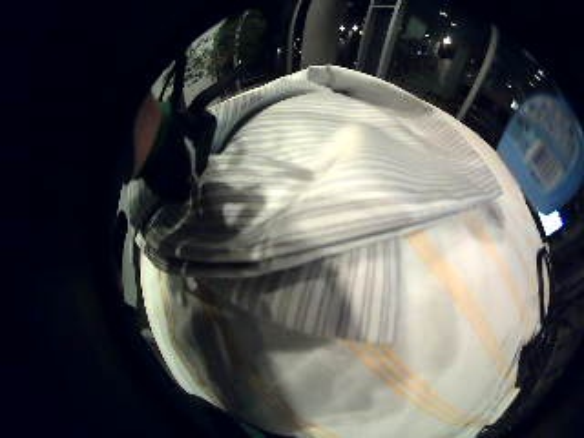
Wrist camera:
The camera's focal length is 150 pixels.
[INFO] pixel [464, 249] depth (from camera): 0.095 metres
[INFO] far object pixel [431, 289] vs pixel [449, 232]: pixel [449, 232]
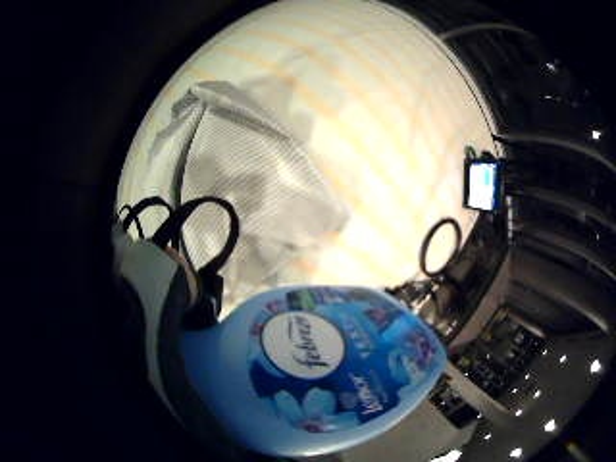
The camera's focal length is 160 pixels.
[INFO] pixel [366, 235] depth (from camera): 0.250 metres
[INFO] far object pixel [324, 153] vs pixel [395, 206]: pixel [395, 206]
